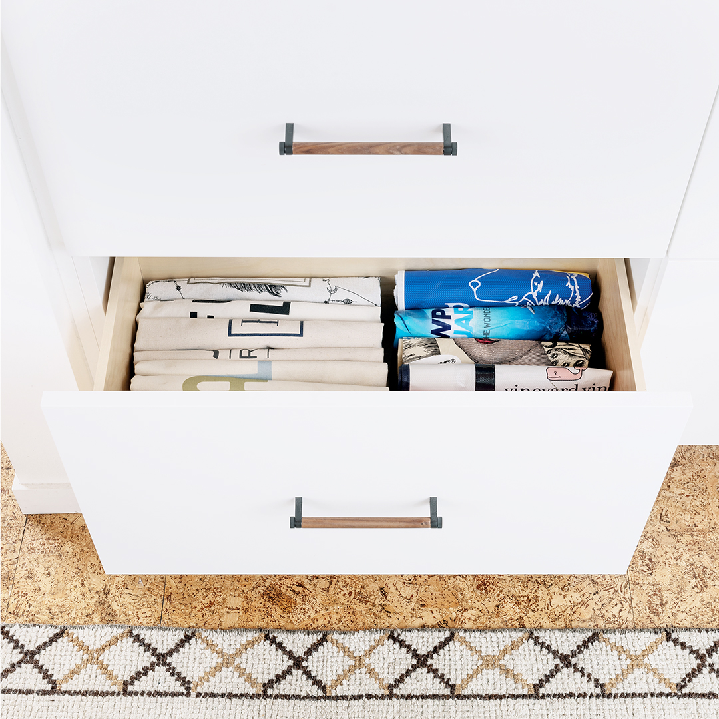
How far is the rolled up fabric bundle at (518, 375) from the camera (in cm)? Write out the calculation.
Endpoints: (398, 377), (611, 377)
Physical size ≈ 25.9 cm
Size in pixels = 611 − 398 = 213 px
Focal length ≈ 700 px
Distance from the camera = focal length × physical size / size in pixels = 700 × 25.9 / 213 = 85.1 cm
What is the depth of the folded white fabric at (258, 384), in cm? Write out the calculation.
Endpoints: (129, 386), (388, 388)
Physical size ≈ 31.2 cm
Size in pixels = √((388 − 129)² + (388 − 386)²) = 259 px
Distance from the camera = focal length × physical size / size in pixels = 700 × 31.2 / 259 = 84.3 cm
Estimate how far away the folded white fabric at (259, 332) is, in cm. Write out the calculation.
Endpoints: (137, 334), (381, 334)
Physical size ≈ 30.9 cm
Size in pixels = 381 − 137 = 244 px
Distance from the camera = focal length × physical size / size in pixels = 700 × 30.9 / 244 = 88.6 cm
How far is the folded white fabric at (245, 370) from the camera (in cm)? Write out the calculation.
Endpoints: (138, 363), (388, 374)
Physical size ≈ 30.7 cm
Size in pixels = √((388 − 138)² + (374 − 363)²) = 250 px
Distance from the camera = focal length × physical size / size in pixels = 700 × 30.7 / 250 = 86.0 cm
